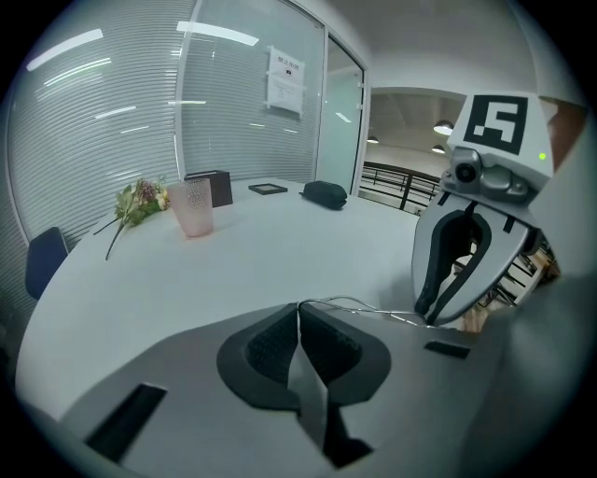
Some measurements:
- Point (277, 330) nearer to the lens than point (250, 162)?
- Yes.
- How far does point (244, 187) lie from the point of view of this shot?
- Approximately 64.4 centimetres.
- Which of point (255, 216) and point (401, 263) is at the front, depth-wise?
- Looks like point (401, 263).
